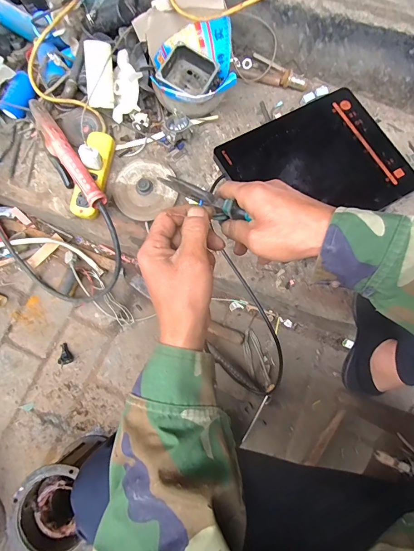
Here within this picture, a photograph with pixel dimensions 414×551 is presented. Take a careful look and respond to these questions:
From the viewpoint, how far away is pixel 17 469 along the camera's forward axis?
77.8 centimetres

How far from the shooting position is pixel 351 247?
0.870ft

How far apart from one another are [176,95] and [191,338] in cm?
59.0

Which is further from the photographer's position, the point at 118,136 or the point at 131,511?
the point at 118,136

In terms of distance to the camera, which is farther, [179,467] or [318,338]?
[318,338]

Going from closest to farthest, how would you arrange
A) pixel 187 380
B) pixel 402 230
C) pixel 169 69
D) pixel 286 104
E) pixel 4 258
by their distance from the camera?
pixel 402 230 → pixel 187 380 → pixel 169 69 → pixel 286 104 → pixel 4 258

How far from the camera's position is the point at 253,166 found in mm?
664

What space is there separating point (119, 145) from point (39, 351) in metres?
0.554

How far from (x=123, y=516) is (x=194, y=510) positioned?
2.28 inches

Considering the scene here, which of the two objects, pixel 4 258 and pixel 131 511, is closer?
pixel 131 511

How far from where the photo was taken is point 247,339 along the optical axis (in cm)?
83.0

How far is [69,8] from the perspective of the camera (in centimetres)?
70.9

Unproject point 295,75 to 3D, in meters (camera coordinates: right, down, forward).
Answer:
(0.211, -0.477, 0.772)

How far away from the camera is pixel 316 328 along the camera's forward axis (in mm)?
840

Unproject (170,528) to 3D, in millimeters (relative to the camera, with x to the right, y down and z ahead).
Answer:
(-28, 193, 247)

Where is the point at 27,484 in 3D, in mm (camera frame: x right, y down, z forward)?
(-322, 375, 581)

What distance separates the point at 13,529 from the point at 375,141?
3.357 ft

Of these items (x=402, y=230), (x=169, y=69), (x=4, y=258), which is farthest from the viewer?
(x=4, y=258)

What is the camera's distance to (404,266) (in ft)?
0.839

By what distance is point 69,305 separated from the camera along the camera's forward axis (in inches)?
33.65

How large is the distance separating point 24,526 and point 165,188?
2.308 ft

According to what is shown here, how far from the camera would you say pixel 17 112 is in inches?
28.82

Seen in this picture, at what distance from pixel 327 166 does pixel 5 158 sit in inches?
28.49
